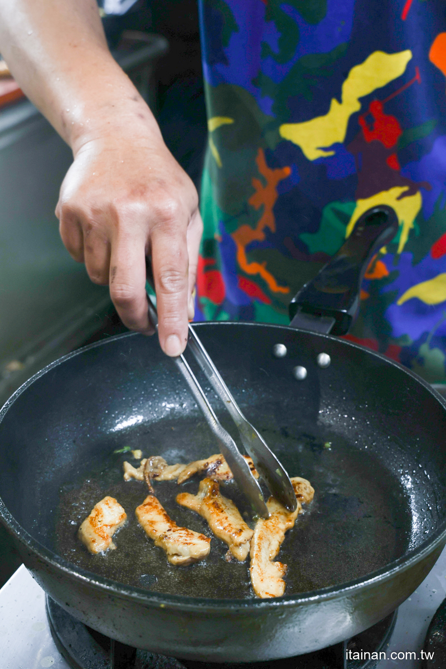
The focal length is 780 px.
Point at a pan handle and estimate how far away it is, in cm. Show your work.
Location: (347, 271)
Edges: (316, 317), (389, 207)
Apparent size = √((389 − 316)² + (317 − 207)²) = 132 px
True size ≈ 9.3 cm
Distance = focal length × true size ÷ apparent size = 780 × 9.3 ÷ 132 = 55.0 cm
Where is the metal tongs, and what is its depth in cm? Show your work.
Location: (241, 422)
Edges: (149, 268), (289, 509)
Apparent size = √((289 − 149)² + (509 − 268)²) = 279 px
True size ≈ 17.7 cm
Distance = focal length × true size ÷ apparent size = 780 × 17.7 ÷ 279 = 49.5 cm
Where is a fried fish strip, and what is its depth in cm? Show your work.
Location: (181, 470)
Edges: (124, 471), (255, 468)
Apparent size = √((255 − 124)² + (471 − 468)²) = 131 px
True size ≈ 8.6 cm
Distance = focal length × true size ÷ apparent size = 780 × 8.6 ÷ 131 = 51.2 cm
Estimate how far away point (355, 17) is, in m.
0.552
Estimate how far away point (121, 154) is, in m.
0.479
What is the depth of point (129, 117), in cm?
50.4
